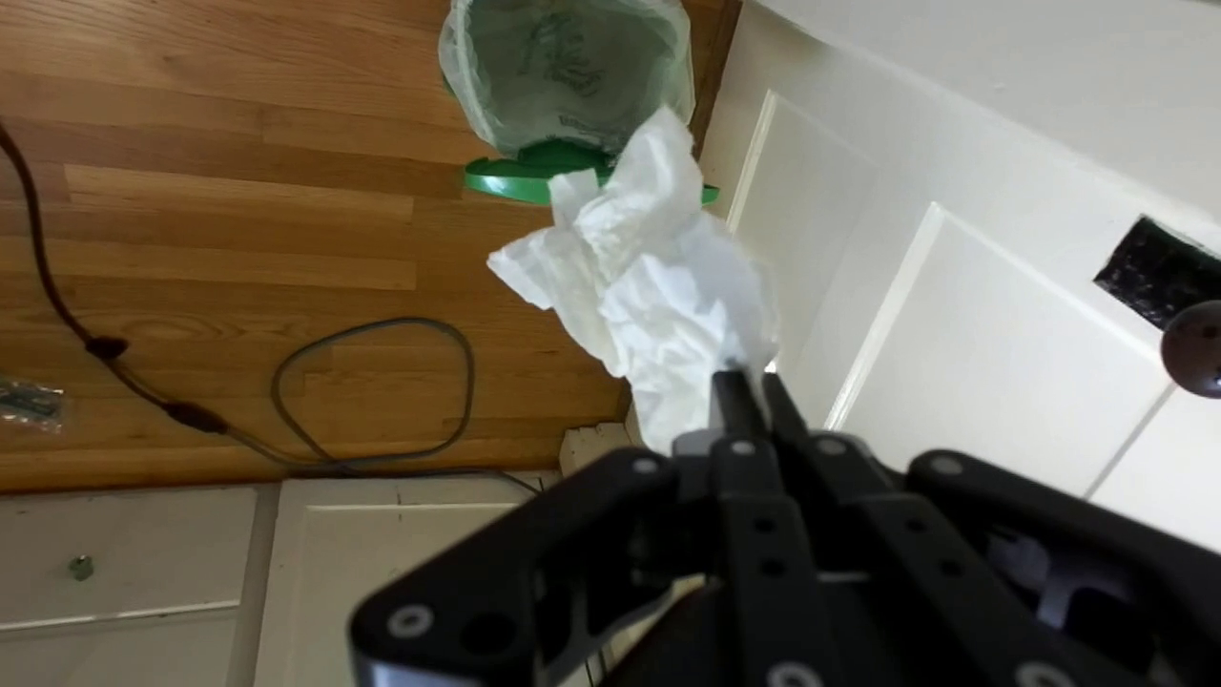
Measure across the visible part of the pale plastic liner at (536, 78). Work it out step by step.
True size ~ 29.5 cm
Opposite edges: (445, 78), (693, 78)
Size in pixels = 693 - 445 = 248 px
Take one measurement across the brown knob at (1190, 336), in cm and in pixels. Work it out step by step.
True size ~ 5.1 cm
Opposite edges: (1190, 306), (1190, 392)
Size in pixels = 392 - 306 = 86 px
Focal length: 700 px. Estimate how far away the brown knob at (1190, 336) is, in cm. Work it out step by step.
Distance from the camera = focal length * true size / size in pixels = 700 * 5.1 / 86 = 41.5 cm
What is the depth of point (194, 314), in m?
1.10
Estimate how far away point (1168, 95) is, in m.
0.36
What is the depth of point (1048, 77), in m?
0.42
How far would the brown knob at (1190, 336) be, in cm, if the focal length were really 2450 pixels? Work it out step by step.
Distance from the camera = focal length * true size / size in pixels = 2450 * 5.1 / 86 = 145.3 cm
